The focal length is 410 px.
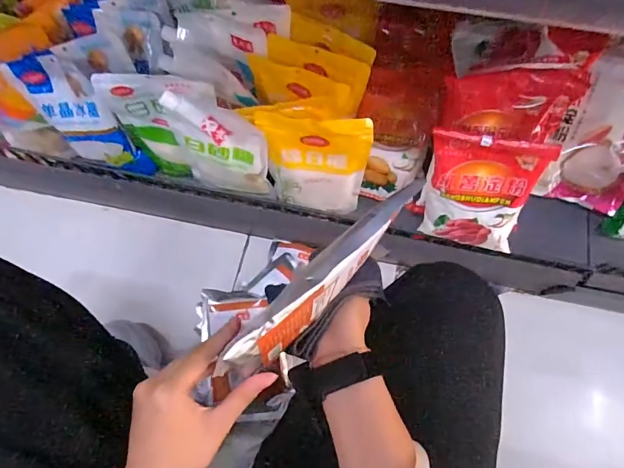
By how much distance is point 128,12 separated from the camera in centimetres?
58.9

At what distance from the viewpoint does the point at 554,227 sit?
0.67 meters

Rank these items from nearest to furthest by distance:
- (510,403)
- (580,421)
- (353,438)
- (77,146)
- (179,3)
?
(353,438) < (179,3) < (77,146) < (580,421) < (510,403)

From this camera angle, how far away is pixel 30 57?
1.822ft

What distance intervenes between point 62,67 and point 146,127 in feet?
0.43

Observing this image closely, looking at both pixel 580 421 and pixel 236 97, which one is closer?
pixel 236 97

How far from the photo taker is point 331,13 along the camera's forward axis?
609mm

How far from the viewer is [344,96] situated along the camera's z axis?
1.701ft

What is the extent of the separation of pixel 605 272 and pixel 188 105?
2.143 ft

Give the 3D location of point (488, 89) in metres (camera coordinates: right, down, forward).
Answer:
(0.217, -0.178, 0.503)

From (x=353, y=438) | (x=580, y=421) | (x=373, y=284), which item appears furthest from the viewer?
(x=580, y=421)

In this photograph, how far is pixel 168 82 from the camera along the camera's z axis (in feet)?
1.71

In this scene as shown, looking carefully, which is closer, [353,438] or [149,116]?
[353,438]

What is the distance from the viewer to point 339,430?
0.34 metres

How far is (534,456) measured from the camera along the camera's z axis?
2.643ft

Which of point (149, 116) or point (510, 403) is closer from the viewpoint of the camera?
point (149, 116)

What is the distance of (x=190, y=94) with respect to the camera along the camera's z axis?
53.2 cm

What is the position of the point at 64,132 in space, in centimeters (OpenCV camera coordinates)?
(-38.7, -16.0, 64.2)

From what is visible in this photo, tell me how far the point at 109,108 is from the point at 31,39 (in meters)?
0.13

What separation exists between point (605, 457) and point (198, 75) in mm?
924

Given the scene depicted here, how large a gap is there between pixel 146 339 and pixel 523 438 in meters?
0.76

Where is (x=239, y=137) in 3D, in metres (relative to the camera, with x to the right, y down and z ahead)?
(-0.097, -0.128, 0.546)

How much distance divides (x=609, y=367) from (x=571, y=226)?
1.007 feet
